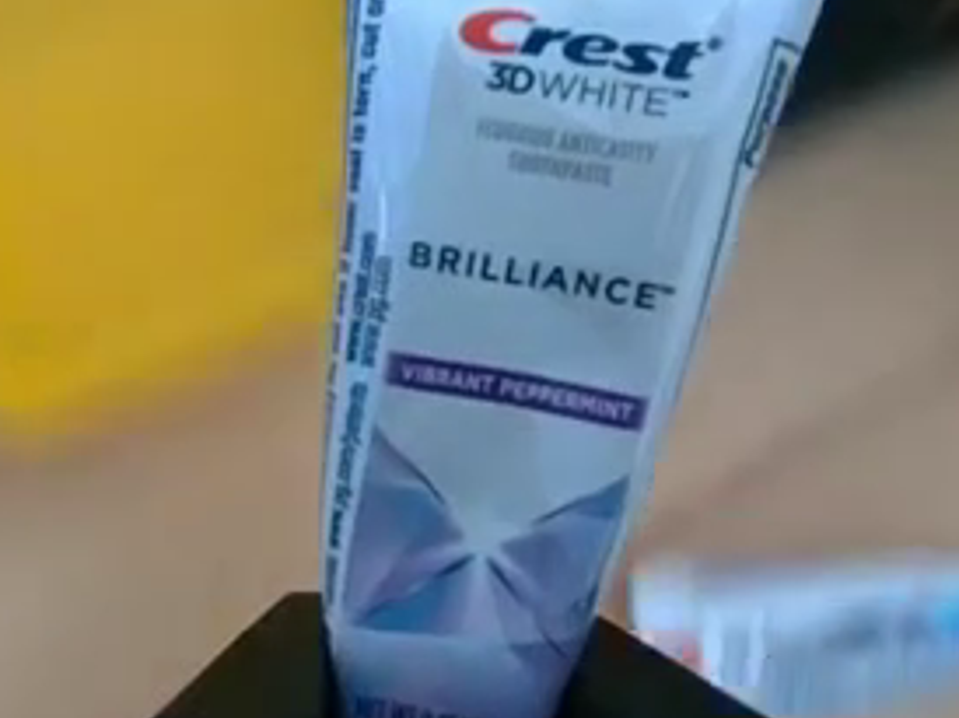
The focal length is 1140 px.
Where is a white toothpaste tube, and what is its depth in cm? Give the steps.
Pixel: (827, 642)
Edges: (896, 560), (901, 704)
Size in pixels = √((901 − 896)² + (704 − 560)²) = 144 px
Real size ≈ 2.9 cm
Distance from the camera = focal length × real size ÷ size in pixels = 1140 × 2.9 ÷ 144 = 23.0 cm
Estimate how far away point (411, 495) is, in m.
0.078
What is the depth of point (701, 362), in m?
0.234
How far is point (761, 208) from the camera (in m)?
0.240
